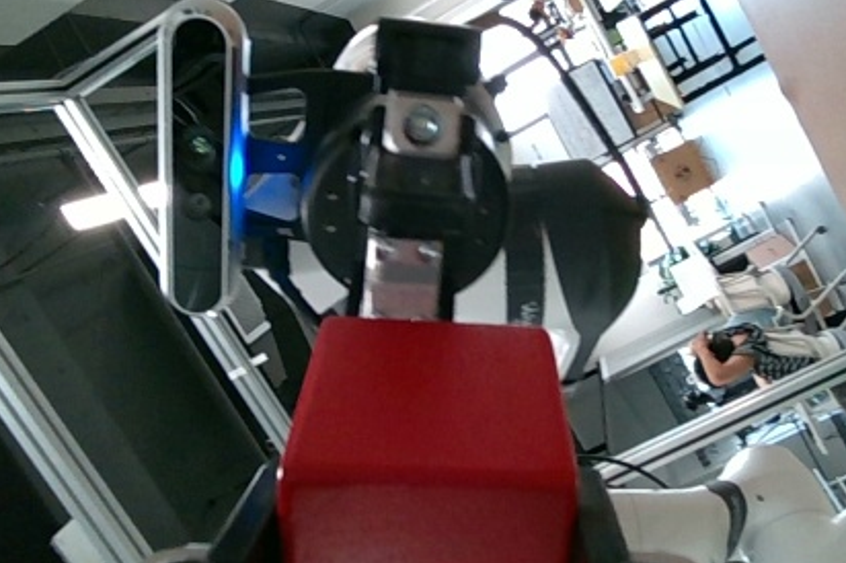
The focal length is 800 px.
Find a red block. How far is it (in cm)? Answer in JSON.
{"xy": [428, 473], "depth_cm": 13.6}
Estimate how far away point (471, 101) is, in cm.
23.9
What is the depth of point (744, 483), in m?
0.902
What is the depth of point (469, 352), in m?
0.169
